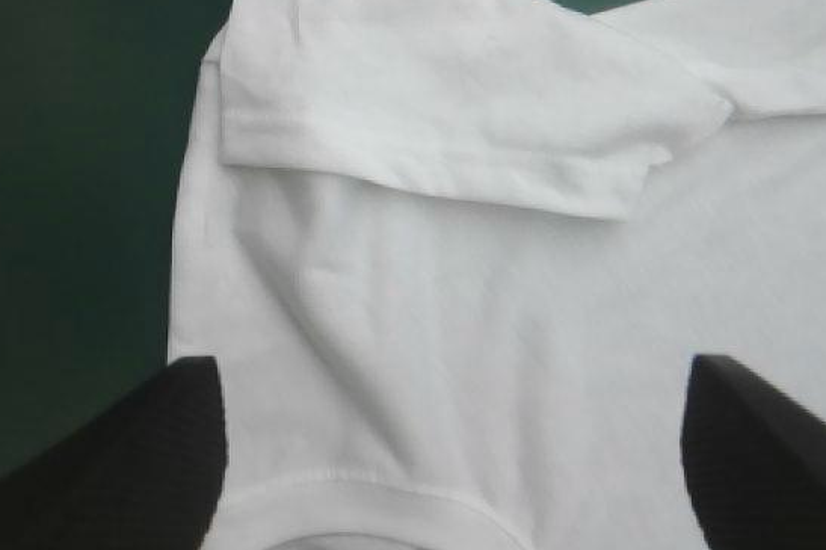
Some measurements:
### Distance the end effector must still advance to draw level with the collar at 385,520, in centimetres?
Around 12.6 centimetres

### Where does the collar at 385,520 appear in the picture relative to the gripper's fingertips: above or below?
Below

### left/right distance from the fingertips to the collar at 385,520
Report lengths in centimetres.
Left 2.6 centimetres

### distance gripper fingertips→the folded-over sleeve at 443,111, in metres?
Around 0.208 metres

